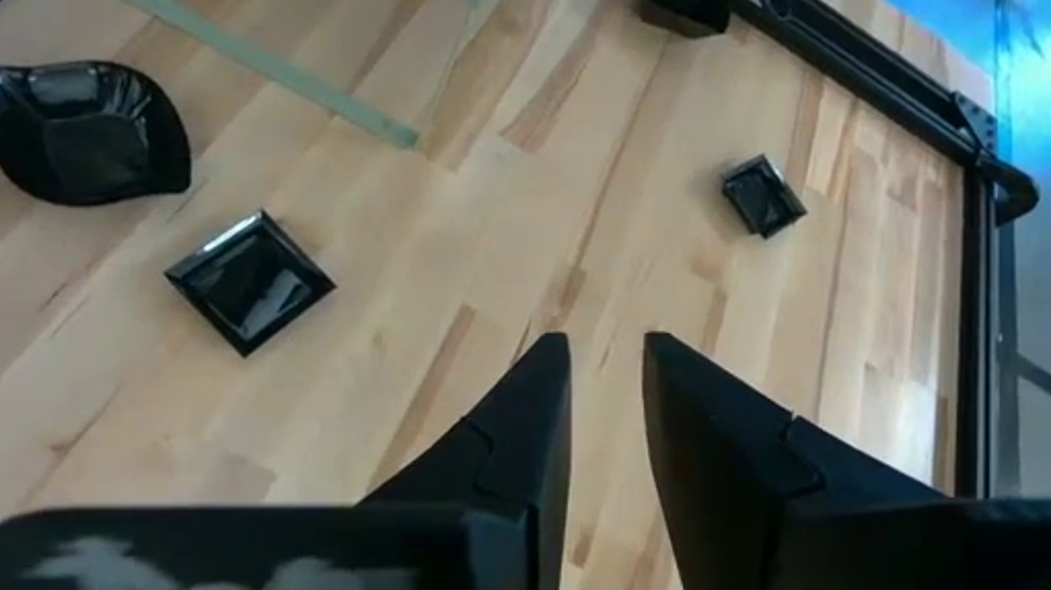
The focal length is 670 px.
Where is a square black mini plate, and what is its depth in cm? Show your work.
Position in the image: (247, 278)
Edge pixels: (204, 315), (295, 244)
Size in the image = sqrt((295 - 204)^2 + (315 - 244)^2) = 115 px
Real size ≈ 6.0 cm
Distance from the camera = focal length * real size / size in the image = 670 * 6.0 / 115 = 35.0 cm
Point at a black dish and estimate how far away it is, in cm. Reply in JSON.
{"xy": [79, 118], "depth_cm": 34.7}
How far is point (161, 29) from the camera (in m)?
0.413
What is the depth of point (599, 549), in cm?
38.8
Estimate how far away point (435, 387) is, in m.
0.390
